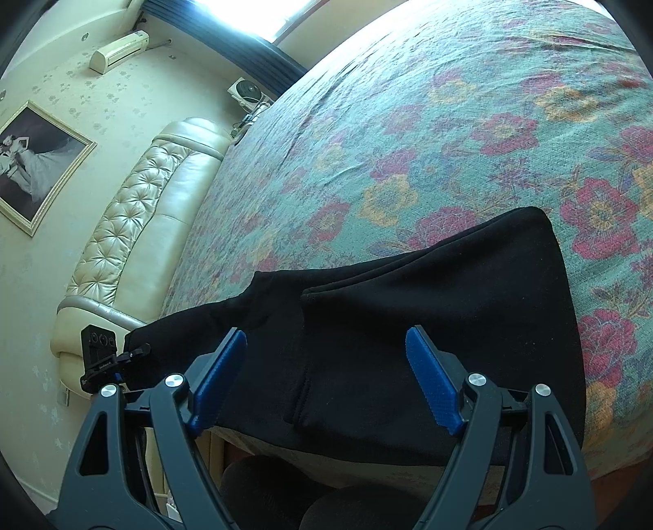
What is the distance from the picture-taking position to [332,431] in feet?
0.488

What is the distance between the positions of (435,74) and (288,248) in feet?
1.209

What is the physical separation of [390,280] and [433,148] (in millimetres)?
169

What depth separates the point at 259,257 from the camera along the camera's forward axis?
423mm

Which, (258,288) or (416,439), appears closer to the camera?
(416,439)

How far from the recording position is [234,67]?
203.5 cm

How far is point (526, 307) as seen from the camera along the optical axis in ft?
0.321

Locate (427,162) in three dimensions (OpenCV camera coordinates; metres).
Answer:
(0.107, -0.107, 0.236)

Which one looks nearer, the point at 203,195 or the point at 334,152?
the point at 334,152

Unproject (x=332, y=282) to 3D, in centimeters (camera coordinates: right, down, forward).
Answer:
(0.5, 1.8, 23.3)

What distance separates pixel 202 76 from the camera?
6.289 feet

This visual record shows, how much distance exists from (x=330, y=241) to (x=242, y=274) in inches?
8.91

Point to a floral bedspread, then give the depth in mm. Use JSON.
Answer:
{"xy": [449, 122], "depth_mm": 233}

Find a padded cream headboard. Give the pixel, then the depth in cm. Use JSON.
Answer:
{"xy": [143, 212], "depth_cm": 107.9}

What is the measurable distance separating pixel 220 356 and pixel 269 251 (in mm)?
325

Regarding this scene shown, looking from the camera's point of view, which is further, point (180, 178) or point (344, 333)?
point (180, 178)

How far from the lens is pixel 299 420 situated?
172mm

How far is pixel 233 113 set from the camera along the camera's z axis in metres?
2.062

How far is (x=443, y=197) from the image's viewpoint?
20.6 centimetres
